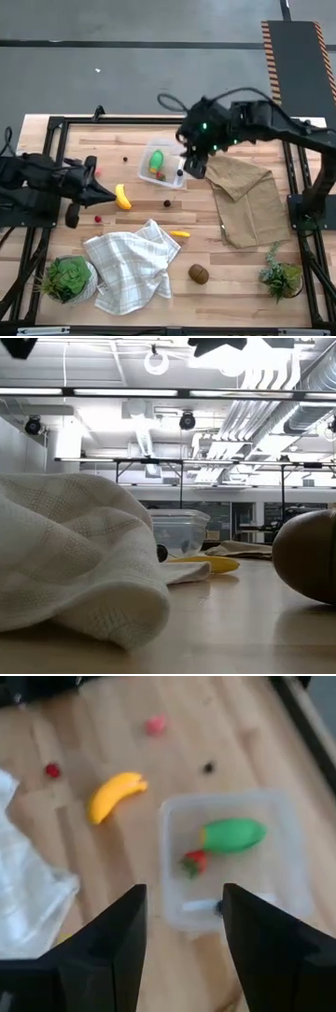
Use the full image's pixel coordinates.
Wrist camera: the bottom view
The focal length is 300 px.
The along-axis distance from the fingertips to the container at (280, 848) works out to 30.7 cm.
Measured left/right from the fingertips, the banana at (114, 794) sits 7.7 cm to the left.
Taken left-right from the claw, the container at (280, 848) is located 16.1 cm to the right.
